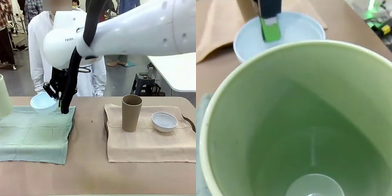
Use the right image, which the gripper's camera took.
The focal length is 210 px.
<question>What distance separates pixel x=262, y=4 from pixel x=209, y=34?
a. 30.6 centimetres b. 21.8 centimetres c. 43.0 centimetres d. 60.3 centimetres</question>
<answer>c</answer>
<question>How far from the camera would you say pixel x=224, y=6 is?
a. 132.9 centimetres b. 71.0 centimetres c. 249.0 centimetres</question>
<answer>b</answer>
<question>For this image, determine the depth of pixel x=209, y=34.
a. 31.5 centimetres b. 58.6 centimetres c. 16.9 centimetres d. 9.1 centimetres</question>
<answer>b</answer>
<question>Give me the direct distance from pixel x=391, y=16 to pixel x=224, y=6.
a. 66.7 centimetres b. 114.6 centimetres</question>
<answer>a</answer>
<question>Need depth of pixel x=391, y=16 from the camera.
a. 53.8 centimetres b. 77.8 centimetres</question>
<answer>b</answer>
<question>Depth to pixel x=273, y=0, please.
a. 22.4 centimetres b. 40.5 centimetres c. 12.4 centimetres</question>
<answer>a</answer>
<question>Give me the range from the camera to pixel x=256, y=37.
a. 18.1 centimetres b. 41.5 centimetres c. 27.4 centimetres</question>
<answer>c</answer>
